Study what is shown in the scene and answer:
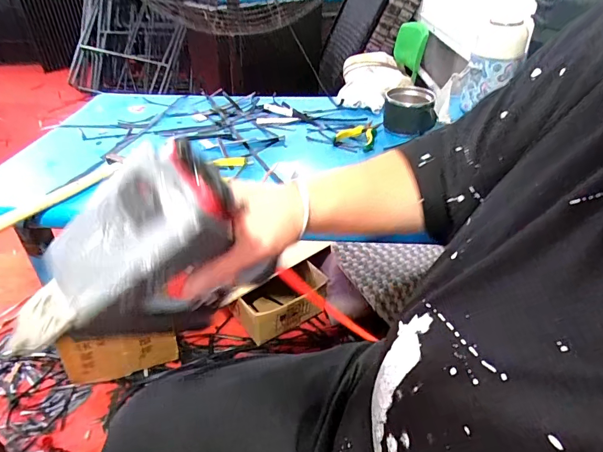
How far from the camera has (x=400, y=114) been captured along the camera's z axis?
889 mm

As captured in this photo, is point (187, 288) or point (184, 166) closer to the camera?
point (184, 166)

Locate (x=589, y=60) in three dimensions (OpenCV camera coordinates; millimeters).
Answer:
(161, -93, 227)

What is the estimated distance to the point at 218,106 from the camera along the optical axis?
1.057 meters

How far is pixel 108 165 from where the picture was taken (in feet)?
2.509

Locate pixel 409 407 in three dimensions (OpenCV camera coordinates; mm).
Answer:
(58, 99, 217)

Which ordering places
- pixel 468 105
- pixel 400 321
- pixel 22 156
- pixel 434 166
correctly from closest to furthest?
pixel 400 321 < pixel 434 166 < pixel 22 156 < pixel 468 105

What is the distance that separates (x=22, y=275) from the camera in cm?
123.9

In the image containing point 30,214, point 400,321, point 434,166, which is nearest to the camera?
point 400,321

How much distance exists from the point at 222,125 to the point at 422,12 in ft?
5.286

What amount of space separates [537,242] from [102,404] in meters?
0.981

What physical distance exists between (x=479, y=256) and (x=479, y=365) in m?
0.063

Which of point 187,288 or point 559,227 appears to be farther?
point 187,288

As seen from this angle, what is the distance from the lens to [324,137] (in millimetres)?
895

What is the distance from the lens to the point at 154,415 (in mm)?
376

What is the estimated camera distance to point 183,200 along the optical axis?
19.9 cm

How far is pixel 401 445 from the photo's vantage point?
216mm

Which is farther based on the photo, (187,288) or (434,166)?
(434,166)

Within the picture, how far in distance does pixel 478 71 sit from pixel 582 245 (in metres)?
0.852

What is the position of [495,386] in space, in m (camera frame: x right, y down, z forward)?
(0.090, 0.075, 0.187)

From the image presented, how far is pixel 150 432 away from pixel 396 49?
1.956 m

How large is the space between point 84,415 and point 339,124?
89.3cm

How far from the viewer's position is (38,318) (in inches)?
9.27
